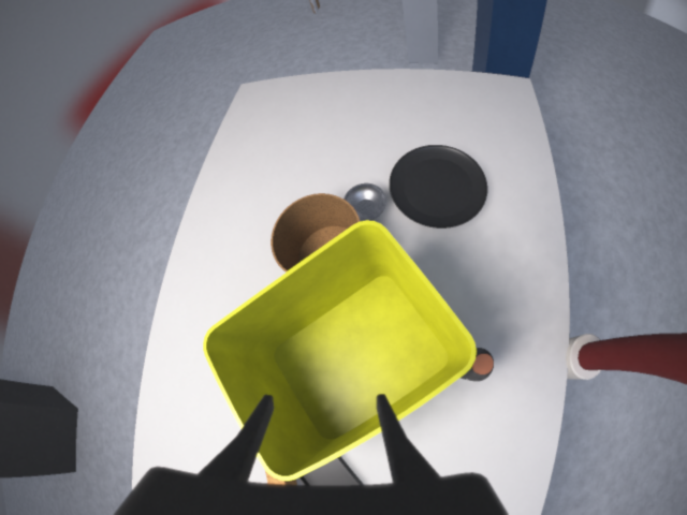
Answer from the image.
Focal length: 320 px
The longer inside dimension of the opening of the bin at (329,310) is 28.4 centimeters.
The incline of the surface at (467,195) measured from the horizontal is 2°.
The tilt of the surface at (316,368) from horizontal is 0°.
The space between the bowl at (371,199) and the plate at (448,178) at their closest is 1.3 centimeters.
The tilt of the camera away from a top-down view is 23°.
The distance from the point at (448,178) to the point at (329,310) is 38.4 centimeters.
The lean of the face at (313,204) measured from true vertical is 2°.
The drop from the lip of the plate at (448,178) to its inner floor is 1.3 centimeters.
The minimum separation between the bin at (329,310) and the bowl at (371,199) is 11.0 centimeters.
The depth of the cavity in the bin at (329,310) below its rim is 23.1 centimeters.
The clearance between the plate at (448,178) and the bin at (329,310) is 11.8 centimeters.
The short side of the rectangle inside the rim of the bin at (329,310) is 21.6 centimeters.
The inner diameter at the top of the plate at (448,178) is 21.1 centimeters.
